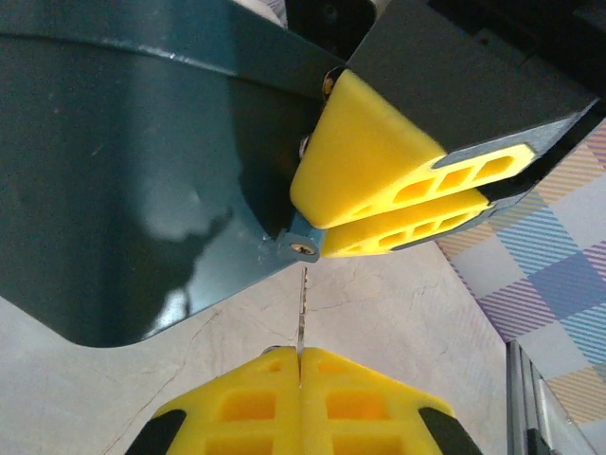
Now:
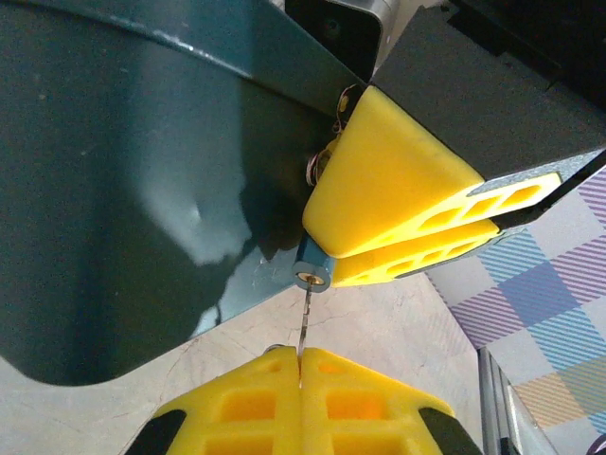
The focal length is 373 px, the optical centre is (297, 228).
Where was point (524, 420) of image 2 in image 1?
[556, 415]
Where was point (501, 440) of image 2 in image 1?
[528, 432]
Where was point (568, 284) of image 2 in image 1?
[603, 276]
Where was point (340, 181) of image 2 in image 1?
[321, 155]
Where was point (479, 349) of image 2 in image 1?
[509, 342]
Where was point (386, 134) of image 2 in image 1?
[356, 112]
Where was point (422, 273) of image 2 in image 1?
[447, 264]
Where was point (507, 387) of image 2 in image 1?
[539, 381]
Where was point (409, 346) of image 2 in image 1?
[429, 333]
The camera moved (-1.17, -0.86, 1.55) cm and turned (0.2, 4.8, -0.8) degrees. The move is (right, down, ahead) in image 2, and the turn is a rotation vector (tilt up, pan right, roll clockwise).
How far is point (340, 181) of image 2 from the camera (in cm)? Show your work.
In image 1: (321, 155)
Lens distortion: small
With the camera's turn undone = (321, 155) rotated by (-0.2, -4.8, 0.8) degrees = (291, 157)
Parallax in x = 291 - 340 = -49 px
Pixels from centre = 291 - 297 = -6 px
Depth = (focal length × move right - pixels from centre × move ahead) / parallax = (373 × (-1.17) - (-6) × 1.55) / (-49) = (-436.41 - (-9.3)) / (-49) = -427.11 / (-49) = 8.7 cm
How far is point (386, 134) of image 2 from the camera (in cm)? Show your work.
In image 1: (356, 112)
Lens distortion: small
With the camera's turn undone = (356, 112) rotated by (-0.2, -4.8, 0.8) degrees = (326, 115)
Parallax in x = 326 - 386 = -60 px
Pixels from centre = 326 - 297 = 29 px
Depth = (focal length × move right - pixels from centre × move ahead) / parallax = (373 × (-1.17) - 29 × 1.55) / (-60) = (-436.41 - 44.95) / (-60) = -481.36 / (-60) = 8.0 cm
